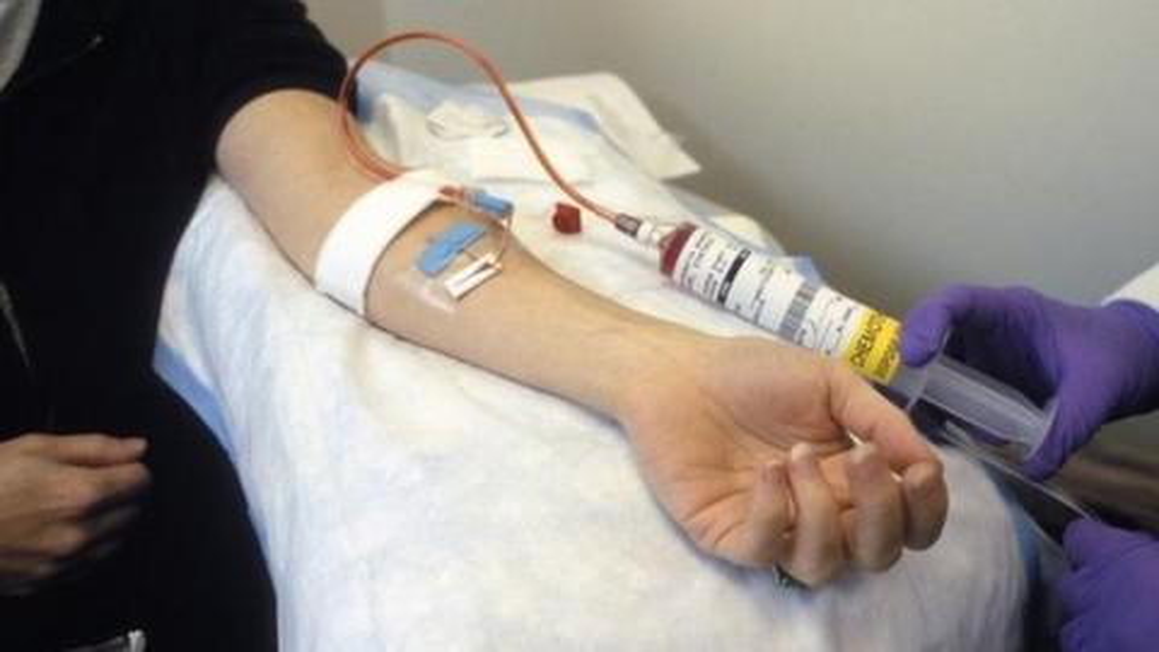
Query: Next, the distance between the syringe near [841, 329] and the medical tape near [370, 235]. Report lengths in m.
Result: 0.211
Query: What distance is the medical tape near [370, 235] from the camera at, in m?
Result: 0.589
Query: I'd like to know the width of the medical tape near [370, 235]. Report lengths in m.
Result: 0.024
Query: Width across the syringe, please. Report lengths in m.
Result: 0.025
